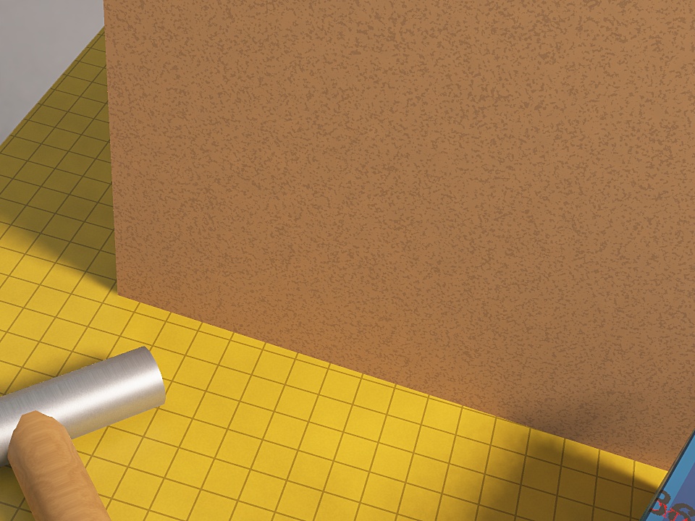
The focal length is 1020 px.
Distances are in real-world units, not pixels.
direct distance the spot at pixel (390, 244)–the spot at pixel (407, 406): 0.09m
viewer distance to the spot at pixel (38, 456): 0.39m
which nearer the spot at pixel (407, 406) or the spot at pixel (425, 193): the spot at pixel (425, 193)
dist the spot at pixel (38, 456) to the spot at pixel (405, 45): 0.21m
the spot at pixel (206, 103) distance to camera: 0.39m
